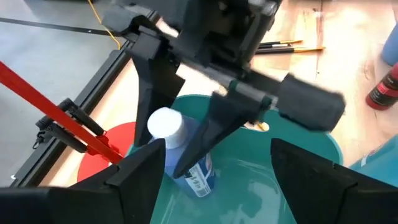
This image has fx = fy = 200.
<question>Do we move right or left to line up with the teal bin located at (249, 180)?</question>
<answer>Pretty sure it's right.</answer>
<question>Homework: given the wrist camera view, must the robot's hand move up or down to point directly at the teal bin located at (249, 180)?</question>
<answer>Down, as the camera sees it.</answer>
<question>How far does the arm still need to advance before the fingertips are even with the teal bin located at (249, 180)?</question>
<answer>0.134 meters more.</answer>
